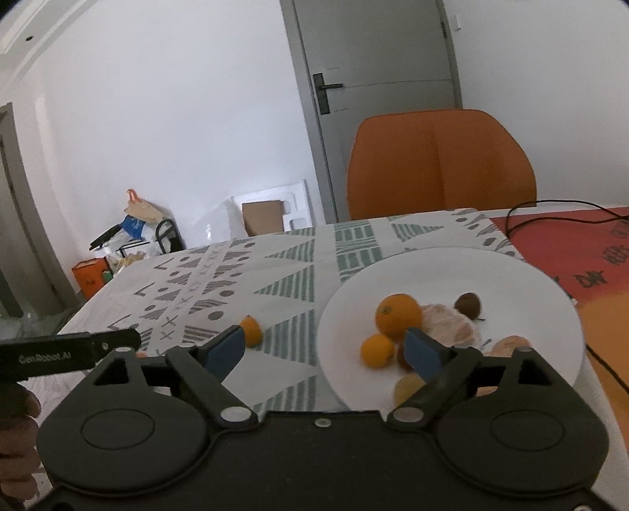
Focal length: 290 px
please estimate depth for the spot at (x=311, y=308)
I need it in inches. Around 11.7 in
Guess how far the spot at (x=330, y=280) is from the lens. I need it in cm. Around 33.4 cm
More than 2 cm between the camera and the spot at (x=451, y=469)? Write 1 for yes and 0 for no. 1
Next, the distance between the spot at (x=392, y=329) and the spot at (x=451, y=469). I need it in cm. Around 17.9 cm
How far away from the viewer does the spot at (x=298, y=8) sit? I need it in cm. Around 114.9 cm
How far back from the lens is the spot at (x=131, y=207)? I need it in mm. Around 1654 mm
